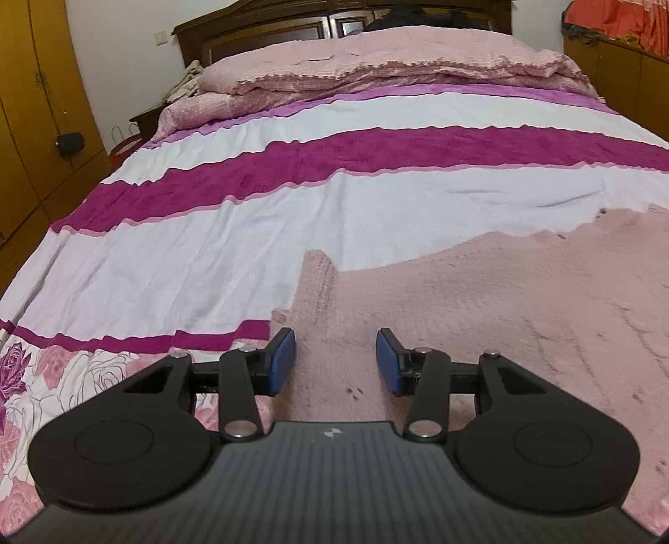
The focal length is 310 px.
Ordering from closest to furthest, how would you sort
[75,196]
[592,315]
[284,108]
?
1. [592,315]
2. [284,108]
3. [75,196]

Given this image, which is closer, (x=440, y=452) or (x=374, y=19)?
(x=440, y=452)

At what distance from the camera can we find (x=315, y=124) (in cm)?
58.0

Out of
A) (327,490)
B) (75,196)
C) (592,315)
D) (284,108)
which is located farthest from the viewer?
(75,196)

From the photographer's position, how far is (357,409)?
0.133 m

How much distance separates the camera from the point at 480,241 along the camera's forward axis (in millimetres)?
221

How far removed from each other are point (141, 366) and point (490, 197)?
0.350 meters

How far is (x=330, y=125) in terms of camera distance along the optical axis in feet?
1.852

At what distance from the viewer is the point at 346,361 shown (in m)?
0.155

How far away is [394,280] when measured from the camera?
201 millimetres

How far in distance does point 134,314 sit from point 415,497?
273 mm

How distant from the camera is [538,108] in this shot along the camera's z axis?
590 millimetres

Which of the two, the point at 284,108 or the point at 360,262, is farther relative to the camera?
the point at 284,108

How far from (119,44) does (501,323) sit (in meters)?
2.591

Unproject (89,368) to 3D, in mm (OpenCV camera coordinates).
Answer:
(-205, 89, 191)

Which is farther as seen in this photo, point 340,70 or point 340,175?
point 340,70

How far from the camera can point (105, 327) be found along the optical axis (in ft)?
0.743

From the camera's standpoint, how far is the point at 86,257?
0.326 m

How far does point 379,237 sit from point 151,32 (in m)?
2.283

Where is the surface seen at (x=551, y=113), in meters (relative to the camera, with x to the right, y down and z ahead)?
(0.529, -0.362, 0.559)

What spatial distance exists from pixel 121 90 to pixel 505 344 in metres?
2.563

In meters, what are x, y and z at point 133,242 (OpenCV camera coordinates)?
(-0.251, -0.024, 0.333)

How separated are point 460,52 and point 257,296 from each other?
1.103 meters
